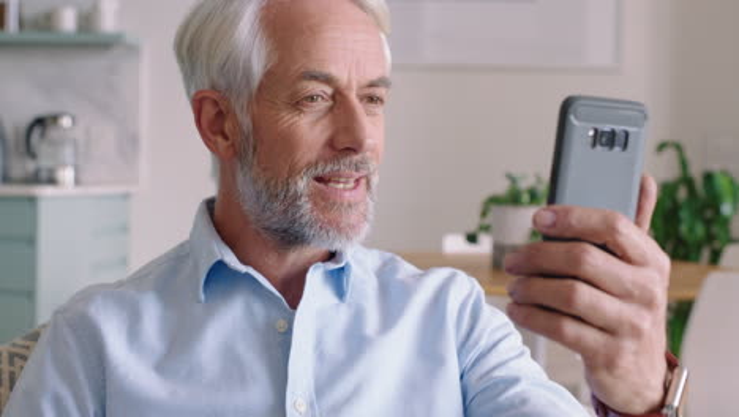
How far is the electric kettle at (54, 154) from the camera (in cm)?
372.5
